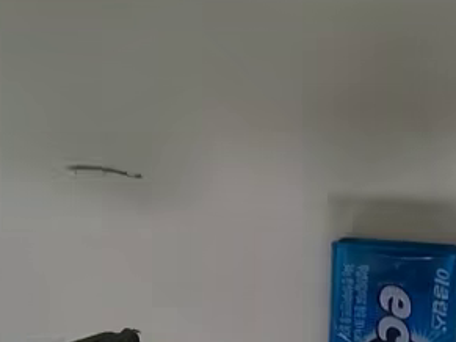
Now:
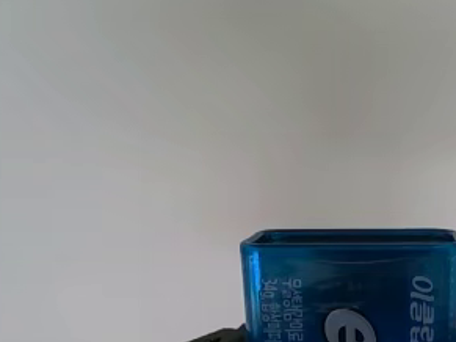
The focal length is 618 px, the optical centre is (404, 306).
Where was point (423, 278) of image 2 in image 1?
moved
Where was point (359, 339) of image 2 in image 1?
moved
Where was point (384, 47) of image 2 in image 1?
out of view
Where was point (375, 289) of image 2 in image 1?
moved
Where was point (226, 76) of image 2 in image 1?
out of view
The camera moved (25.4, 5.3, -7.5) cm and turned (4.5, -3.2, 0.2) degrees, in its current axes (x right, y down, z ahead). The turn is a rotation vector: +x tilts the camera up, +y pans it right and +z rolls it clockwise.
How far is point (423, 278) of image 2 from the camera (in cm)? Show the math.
Match in image 1: it moved, so can't triangulate
Depth ≈ 10.3 cm
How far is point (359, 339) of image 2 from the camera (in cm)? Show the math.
Match in image 1: it moved, so can't triangulate
Depth ≈ 10.6 cm
